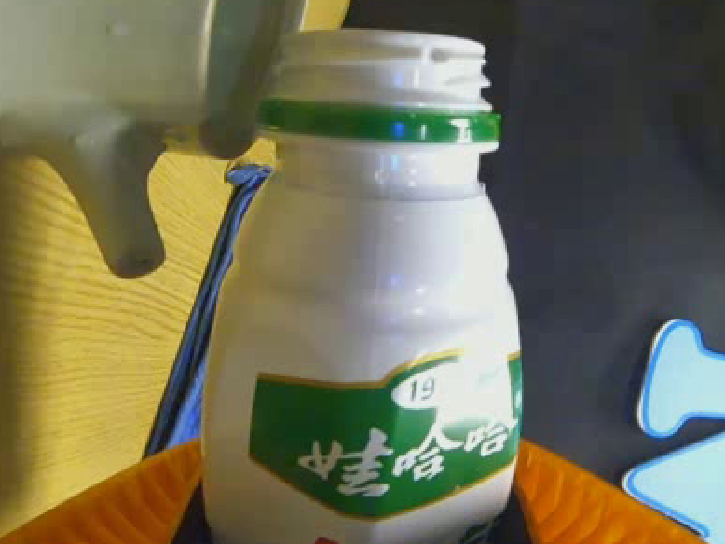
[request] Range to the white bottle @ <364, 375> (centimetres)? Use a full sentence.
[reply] In camera coordinates, the white bottle @ <364, 375> has a depth of 8.2 cm.
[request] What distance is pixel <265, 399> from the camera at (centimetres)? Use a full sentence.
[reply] Seen from the camera, pixel <265, 399> lies at a depth of 8.7 cm.
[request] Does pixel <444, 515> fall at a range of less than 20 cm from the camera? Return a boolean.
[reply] true
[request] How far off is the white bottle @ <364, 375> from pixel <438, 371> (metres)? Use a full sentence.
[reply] The Euclidean distance from pixel <438, 371> to the white bottle @ <364, 375> measures 0.011 m.
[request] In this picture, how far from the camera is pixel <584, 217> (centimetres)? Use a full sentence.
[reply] Pixel <584, 217> sits 46.9 cm from the camera.
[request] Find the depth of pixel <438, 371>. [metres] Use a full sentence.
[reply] Measured from the camera, pixel <438, 371> is 0.085 m away.
